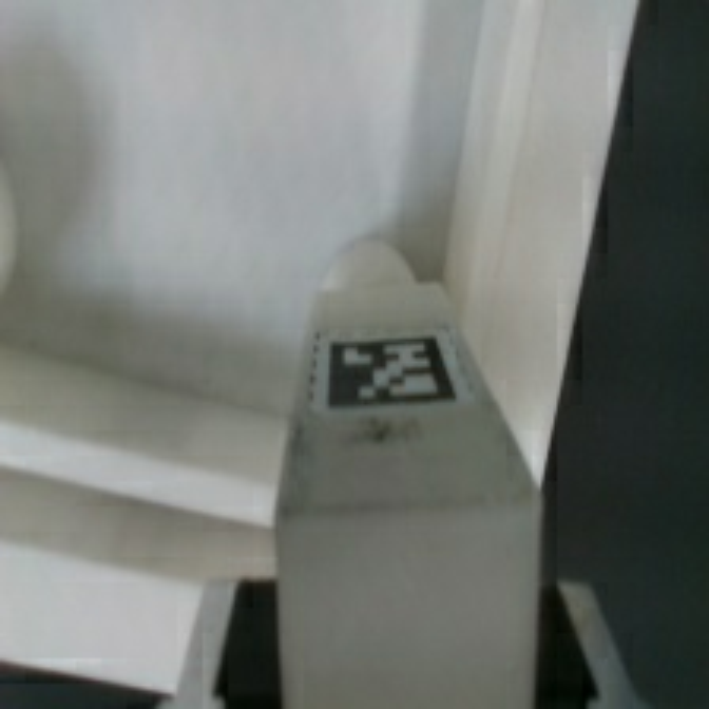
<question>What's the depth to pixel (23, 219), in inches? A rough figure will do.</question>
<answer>5 inches</answer>
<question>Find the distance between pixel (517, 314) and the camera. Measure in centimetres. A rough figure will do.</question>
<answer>12 centimetres</answer>
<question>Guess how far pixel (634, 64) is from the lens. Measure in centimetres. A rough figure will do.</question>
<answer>14 centimetres</answer>
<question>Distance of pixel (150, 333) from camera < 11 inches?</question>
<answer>Yes</answer>
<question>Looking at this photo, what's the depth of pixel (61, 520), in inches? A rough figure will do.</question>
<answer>5 inches</answer>
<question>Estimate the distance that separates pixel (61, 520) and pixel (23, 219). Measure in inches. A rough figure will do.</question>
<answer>2 inches</answer>
